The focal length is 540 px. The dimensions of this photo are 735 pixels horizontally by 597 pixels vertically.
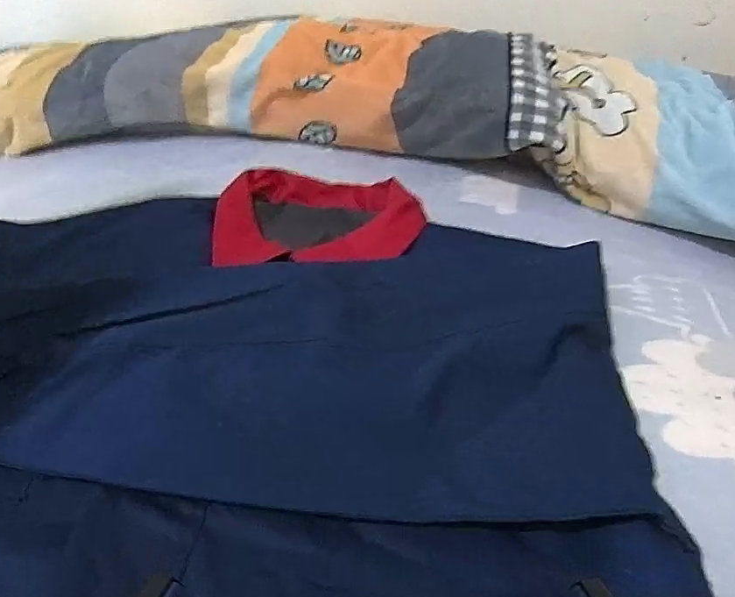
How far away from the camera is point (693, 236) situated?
1.772ft

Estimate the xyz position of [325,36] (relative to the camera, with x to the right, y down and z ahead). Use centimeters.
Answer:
(-5.3, -34.1, 63.4)

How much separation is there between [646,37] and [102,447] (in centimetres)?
120.1

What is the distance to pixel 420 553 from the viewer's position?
0.734 feet

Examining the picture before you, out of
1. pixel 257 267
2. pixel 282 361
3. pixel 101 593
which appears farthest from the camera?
pixel 257 267

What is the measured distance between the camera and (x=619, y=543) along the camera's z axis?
0.730 feet

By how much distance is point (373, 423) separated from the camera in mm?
280

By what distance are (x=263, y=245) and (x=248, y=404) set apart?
0.173 meters

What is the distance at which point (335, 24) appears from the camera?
66.6 cm

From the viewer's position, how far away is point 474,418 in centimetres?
28.4

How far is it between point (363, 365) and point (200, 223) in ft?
0.787

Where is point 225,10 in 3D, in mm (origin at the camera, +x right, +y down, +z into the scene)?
(-304, -659, 1049)

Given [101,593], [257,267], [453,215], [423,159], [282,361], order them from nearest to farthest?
[101,593] → [282,361] → [257,267] → [453,215] → [423,159]

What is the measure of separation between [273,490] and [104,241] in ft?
0.989

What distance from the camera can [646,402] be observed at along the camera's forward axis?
317 millimetres

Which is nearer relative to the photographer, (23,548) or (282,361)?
(23,548)

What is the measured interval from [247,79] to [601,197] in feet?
1.384

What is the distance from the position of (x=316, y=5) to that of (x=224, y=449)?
1048 millimetres

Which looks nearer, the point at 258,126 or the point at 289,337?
the point at 289,337

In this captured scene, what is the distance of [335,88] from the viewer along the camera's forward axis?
58.7cm

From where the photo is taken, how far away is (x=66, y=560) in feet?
0.688

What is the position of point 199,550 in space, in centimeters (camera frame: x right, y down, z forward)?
(-8.0, 11.3, 22.1)
